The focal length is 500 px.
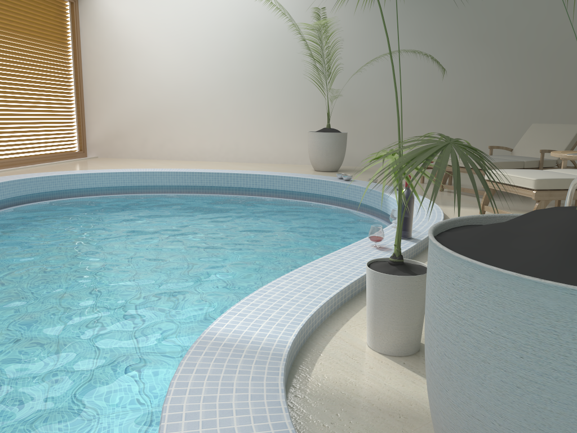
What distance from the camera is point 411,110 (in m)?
8.93

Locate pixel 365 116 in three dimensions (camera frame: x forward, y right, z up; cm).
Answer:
(906, 139, 181)

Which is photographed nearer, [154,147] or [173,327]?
[173,327]

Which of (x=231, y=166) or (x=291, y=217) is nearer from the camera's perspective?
(x=291, y=217)

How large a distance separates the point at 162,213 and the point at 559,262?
17.4 feet

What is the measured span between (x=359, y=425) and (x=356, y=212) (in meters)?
4.78

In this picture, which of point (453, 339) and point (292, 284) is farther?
point (292, 284)

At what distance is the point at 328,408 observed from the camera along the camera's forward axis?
1.55 m

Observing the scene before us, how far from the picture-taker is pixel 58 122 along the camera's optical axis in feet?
30.8

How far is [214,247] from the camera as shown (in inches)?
173

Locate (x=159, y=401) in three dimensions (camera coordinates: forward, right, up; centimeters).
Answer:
(203, -52, -75)

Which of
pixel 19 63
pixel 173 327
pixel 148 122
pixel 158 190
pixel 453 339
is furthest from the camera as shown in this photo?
pixel 148 122

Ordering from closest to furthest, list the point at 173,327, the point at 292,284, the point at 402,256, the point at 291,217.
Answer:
the point at 402,256, the point at 292,284, the point at 173,327, the point at 291,217

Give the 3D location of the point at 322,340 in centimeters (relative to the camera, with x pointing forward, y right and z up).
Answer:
(203, 14, -50)

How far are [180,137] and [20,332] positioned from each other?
24.1 ft

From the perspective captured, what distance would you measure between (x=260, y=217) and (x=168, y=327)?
3094mm

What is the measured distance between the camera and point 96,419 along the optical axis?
190 centimetres

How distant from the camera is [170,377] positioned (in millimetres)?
2213

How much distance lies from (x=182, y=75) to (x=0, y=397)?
8.15 metres

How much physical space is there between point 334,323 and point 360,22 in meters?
7.71

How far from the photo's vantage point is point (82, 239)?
4.56 meters

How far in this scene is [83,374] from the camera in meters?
2.23

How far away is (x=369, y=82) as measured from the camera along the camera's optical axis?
29.3ft
